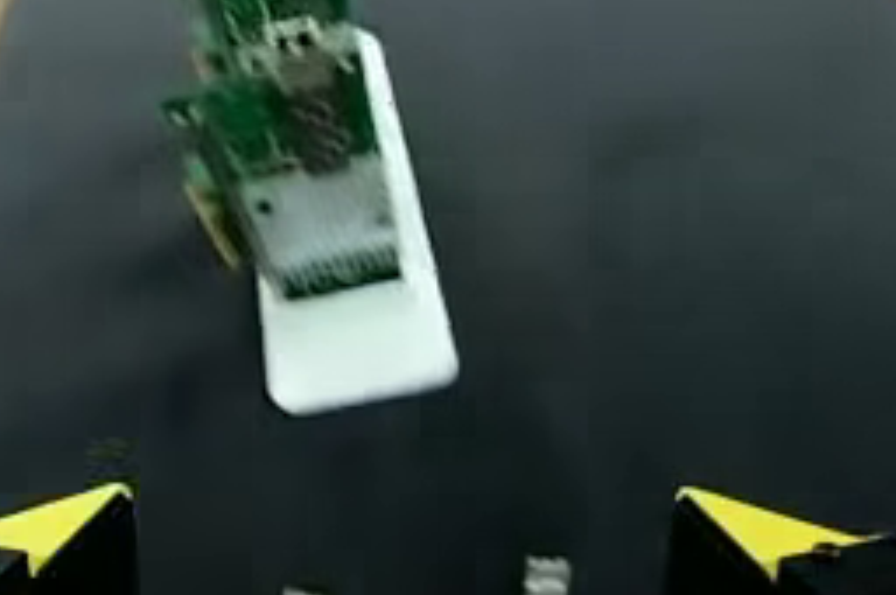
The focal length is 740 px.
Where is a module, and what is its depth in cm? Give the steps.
Pixel: (281, 141)
Opposite edges: (166, 109), (361, 68)
Size in pixels = sqrt((361 - 166)^2 + (109 - 68)^2) = 199 px
Real size ≈ 6.1 cm
Distance = focal length * real size / size in pixels = 740 * 6.1 / 199 = 22.7 cm
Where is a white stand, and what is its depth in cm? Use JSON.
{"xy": [369, 344], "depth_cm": 31.9}
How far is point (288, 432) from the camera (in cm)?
30.3
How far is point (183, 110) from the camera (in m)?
0.217
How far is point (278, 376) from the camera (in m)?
0.316
